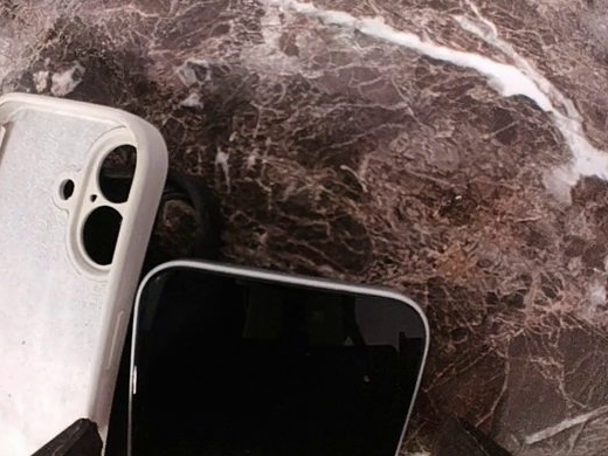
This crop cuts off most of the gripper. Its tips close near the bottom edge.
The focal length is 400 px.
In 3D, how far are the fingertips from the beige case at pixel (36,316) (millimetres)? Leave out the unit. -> 79
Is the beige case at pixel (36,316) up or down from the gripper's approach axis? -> up
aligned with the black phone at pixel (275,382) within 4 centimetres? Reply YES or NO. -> YES
